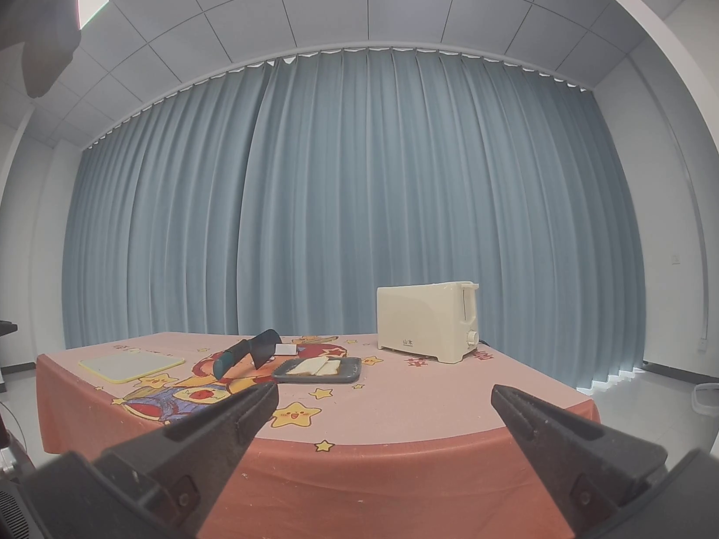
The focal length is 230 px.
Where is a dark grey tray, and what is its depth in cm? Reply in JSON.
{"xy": [350, 365], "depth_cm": 41.5}
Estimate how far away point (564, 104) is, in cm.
134.8
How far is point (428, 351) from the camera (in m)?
0.446
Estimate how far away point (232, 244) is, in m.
1.221
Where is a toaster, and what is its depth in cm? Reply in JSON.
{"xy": [431, 321], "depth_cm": 44.1}
